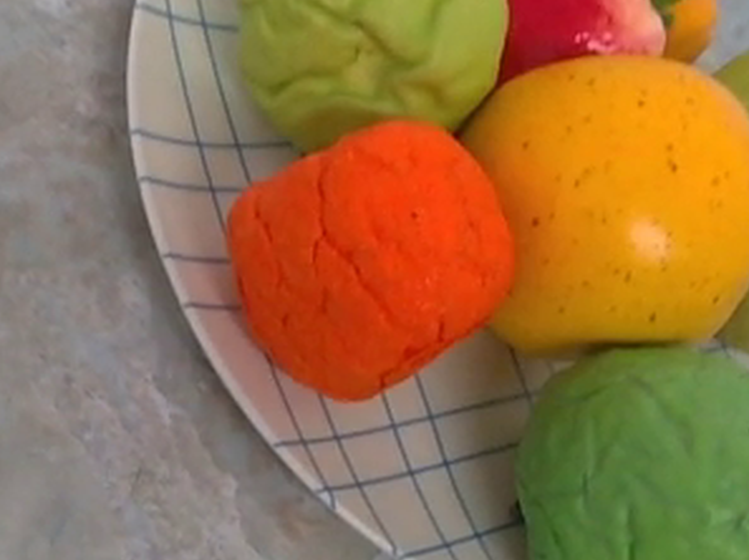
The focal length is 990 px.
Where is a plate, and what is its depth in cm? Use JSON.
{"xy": [180, 74], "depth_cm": 25.2}
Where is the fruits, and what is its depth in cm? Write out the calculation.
Location: (556, 160)
Endpoints: (610, 56), (637, 340)
Apparent span = sqrt((637 - 610)^2 + (340 - 56)^2) = 285 px
Actual span: about 6.6 cm
Depth = focal length * actual span / apparent span = 990 * 6.6 / 285 = 22.9 cm
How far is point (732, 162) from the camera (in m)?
0.221
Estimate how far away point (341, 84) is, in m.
0.237
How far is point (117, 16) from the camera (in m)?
0.260
